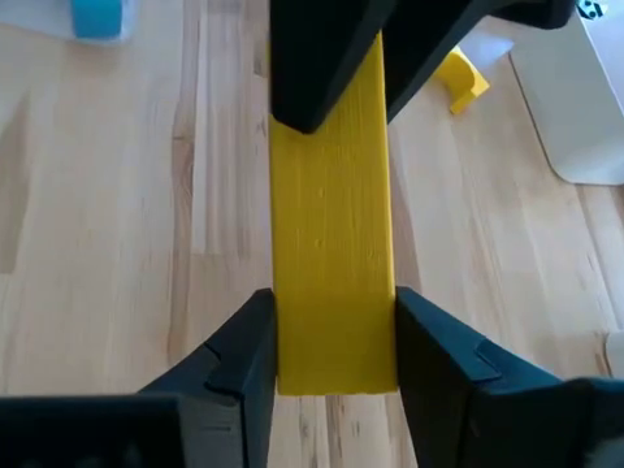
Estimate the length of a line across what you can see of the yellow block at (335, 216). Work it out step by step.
Real size ≈ 2.8 cm
Edge pixels: (272, 219), (389, 214)
Size in pixels = √((389 − 272)² + (219 − 214)²) = 117 px
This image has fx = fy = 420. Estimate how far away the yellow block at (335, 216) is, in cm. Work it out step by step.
Distance = focal length × real size / size in pixels = 420 × 2.8 / 117 = 10.1 cm
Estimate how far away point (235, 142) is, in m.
0.310
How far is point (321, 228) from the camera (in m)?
0.101
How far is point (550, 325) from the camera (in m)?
0.367
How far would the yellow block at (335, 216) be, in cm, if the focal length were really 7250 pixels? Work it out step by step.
Distance = focal length × real size / size in pixels = 7250 × 2.8 / 117 = 173.5 cm
